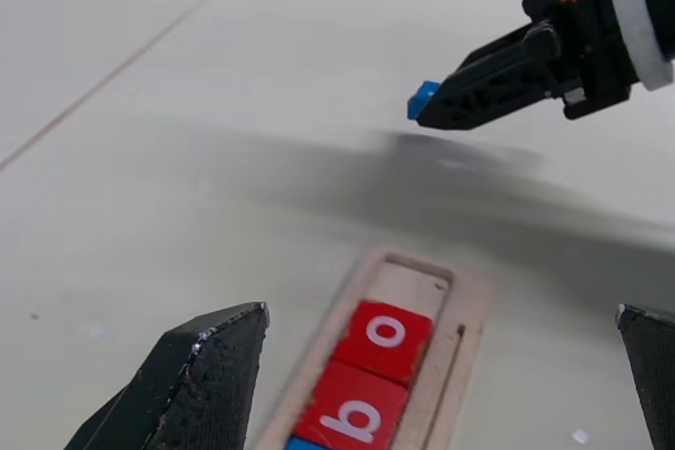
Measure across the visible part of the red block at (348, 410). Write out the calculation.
True span: about 3.0 cm
Edges: (311, 396), (394, 429)
Span in pixels = sqrt((394 - 311)^2 + (429 - 396)^2) = 89 px
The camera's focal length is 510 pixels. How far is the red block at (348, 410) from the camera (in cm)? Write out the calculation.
Distance = focal length * true span / span in pixels = 510 * 3.0 / 89 = 17.2 cm
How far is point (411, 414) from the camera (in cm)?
17.2
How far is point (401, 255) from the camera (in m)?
0.22
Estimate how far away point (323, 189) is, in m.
0.24
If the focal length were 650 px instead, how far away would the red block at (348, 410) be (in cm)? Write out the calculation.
Distance = focal length * true span / span in pixels = 650 * 3.0 / 89 = 21.9 cm
